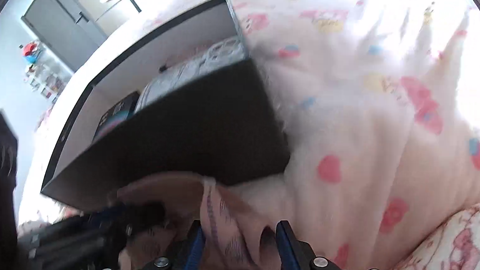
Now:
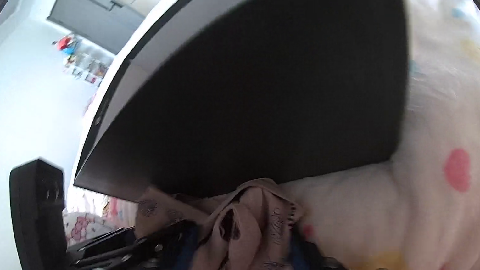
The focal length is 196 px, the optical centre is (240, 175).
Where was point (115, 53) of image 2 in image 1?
[74, 70]
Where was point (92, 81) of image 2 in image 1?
[47, 96]
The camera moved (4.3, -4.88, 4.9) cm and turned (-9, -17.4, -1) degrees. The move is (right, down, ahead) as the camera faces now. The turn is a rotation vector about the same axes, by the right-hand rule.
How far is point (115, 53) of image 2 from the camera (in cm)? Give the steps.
Match in image 1: (74, 70)
Lens distortion: too large to triangulate
Depth ≈ 201.5 cm
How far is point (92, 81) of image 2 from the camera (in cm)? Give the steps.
Match in image 1: (47, 96)
Lens distortion: too large to triangulate
Depth ≈ 177.2 cm
